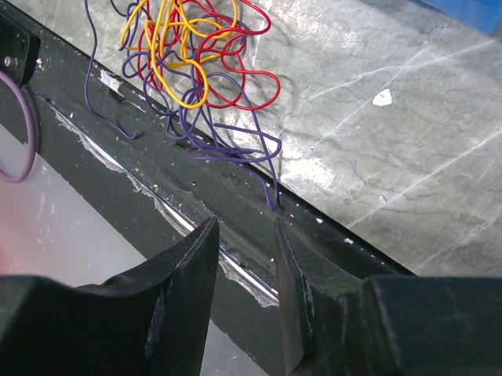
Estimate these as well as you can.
Is the blue bin at [481, 15] on the left or right of the gripper as seen in the photo?
right
Estimate the distance between the camera and the blue bin at [481, 15].
0.112 meters
